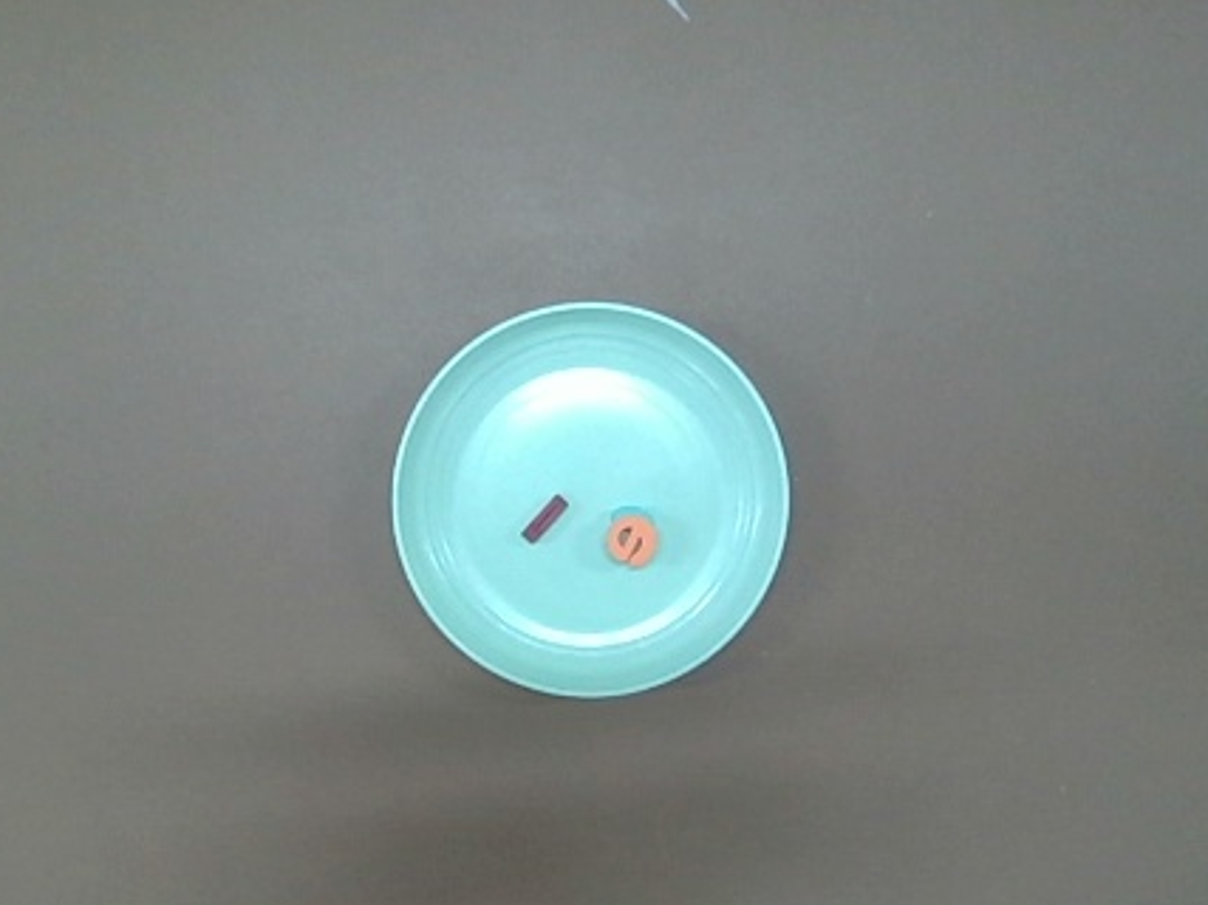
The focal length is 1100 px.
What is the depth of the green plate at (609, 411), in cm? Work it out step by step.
Actual span ≈ 19.6 cm
Edges: (451, 640), (729, 362)
Span in the image = √((729 - 451)² + (640 - 362)²) = 393 px
Depth = focal length · actual span / span in the image = 1100 · 19.6 / 393 = 54.9 cm
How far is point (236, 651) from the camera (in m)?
0.584
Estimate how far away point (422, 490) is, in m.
0.554
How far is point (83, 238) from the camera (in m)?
0.561
